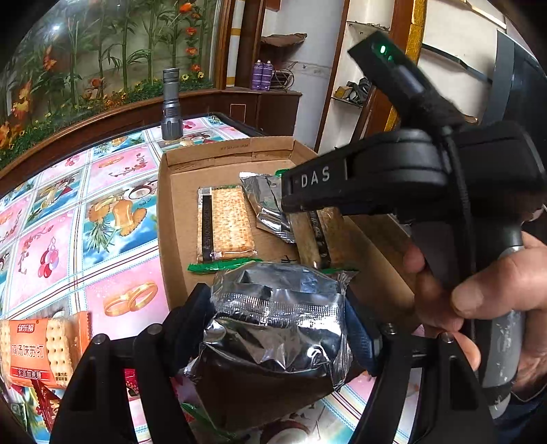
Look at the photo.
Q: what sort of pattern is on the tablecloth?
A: it has colourful squares with pictures of fruit and other food on them.
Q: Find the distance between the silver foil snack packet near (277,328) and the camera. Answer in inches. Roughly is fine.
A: 3
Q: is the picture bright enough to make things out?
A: yes, it's well lit and most things are easy to see.
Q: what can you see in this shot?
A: there's an open cardboard box, some snack packets, a patterned tablecloth, a black gripper and a hand holding its handle.
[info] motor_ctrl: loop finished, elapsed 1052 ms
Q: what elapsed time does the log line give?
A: 1052 ms
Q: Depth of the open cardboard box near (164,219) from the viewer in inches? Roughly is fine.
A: 7
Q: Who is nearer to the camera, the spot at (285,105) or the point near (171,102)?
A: point near (171,102)
